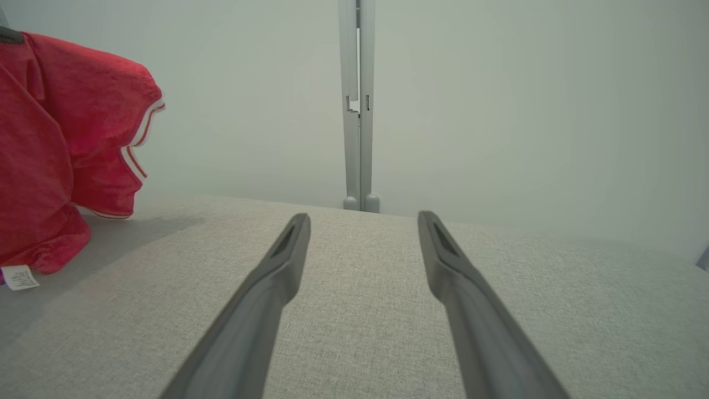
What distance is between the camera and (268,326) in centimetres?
6.8

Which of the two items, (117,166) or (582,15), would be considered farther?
(582,15)

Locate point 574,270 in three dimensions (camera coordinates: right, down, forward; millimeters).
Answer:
(241, 79, 294)

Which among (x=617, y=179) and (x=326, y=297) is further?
(x=617, y=179)

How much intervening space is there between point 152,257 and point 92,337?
10.6cm

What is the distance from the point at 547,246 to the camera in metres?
0.34

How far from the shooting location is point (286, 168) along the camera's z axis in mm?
718

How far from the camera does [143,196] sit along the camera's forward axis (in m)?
0.47

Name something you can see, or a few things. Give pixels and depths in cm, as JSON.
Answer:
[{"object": "vertical metal post", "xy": [358, 106], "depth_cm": 62.3}, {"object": "garment", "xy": [50, 150], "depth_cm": 26.6}]

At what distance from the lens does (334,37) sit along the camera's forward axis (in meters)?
0.56

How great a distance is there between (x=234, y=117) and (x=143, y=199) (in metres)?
0.30

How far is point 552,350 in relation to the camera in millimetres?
210

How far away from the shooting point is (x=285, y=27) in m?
0.57

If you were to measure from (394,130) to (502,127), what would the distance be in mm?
232

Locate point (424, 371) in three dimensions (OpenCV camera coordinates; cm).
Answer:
(5.0, 12.6, 19.6)

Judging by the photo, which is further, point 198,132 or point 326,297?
point 198,132

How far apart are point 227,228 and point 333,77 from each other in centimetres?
40.2

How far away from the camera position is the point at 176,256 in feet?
1.03
